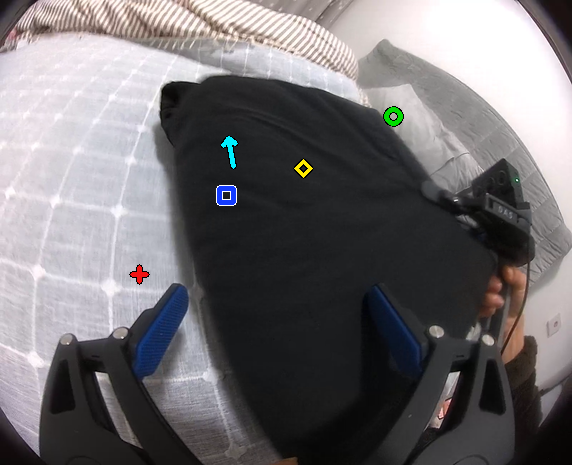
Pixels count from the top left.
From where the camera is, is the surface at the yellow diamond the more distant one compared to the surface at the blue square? Yes.
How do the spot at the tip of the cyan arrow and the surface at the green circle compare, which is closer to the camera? spot at the tip of the cyan arrow
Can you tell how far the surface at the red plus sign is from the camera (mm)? 148
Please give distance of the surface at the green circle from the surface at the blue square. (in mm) 998
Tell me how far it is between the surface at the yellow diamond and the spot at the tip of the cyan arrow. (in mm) 63
